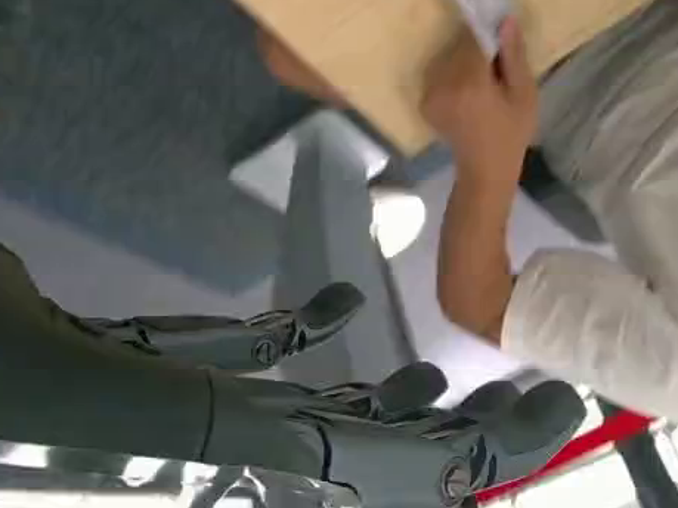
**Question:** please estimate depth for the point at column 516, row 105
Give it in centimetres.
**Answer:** 54.5 cm

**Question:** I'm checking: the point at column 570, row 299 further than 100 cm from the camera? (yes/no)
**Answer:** no

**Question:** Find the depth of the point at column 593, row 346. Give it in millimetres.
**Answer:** 634 mm

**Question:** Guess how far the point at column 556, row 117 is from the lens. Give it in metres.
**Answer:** 0.832 m

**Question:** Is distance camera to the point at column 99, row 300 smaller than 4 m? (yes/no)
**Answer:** yes

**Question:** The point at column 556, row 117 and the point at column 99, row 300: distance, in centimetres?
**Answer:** 157.4 cm

